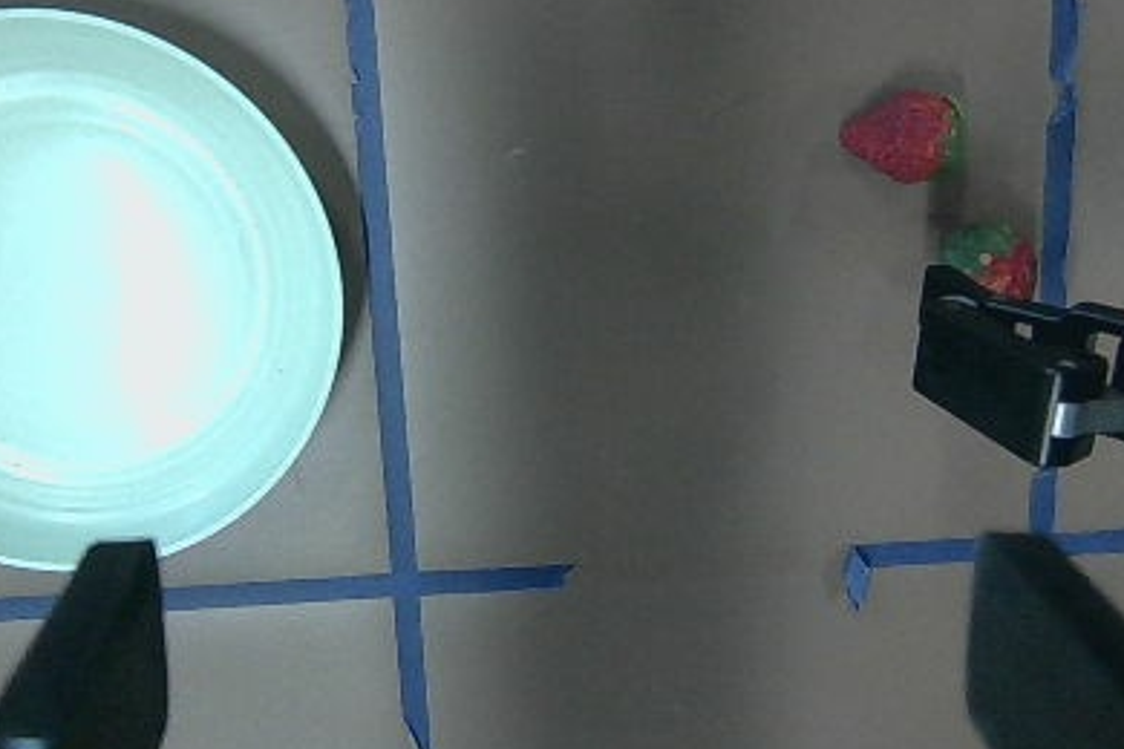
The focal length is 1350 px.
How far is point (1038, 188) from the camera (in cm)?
46.9
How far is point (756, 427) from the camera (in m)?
0.492
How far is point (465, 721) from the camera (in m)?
0.522
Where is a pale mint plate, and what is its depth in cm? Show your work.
Location: (50, 275)
Opposite edges: (51, 12), (51, 566)
Apparent size = 566 − 12 = 554 px
Physical size ≈ 19.6 cm
Distance from the camera = focal length × physical size / apparent size = 1350 × 19.6 / 554 = 47.8 cm
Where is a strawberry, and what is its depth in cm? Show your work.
Location: (909, 136)
Opposite edges: (867, 161), (959, 112)
Apparent size = √((959 − 867)² + (161 − 112)²) = 104 px
Physical size ≈ 3.2 cm
Distance from the camera = focal length × physical size / apparent size = 1350 × 3.2 / 104 = 41.5 cm
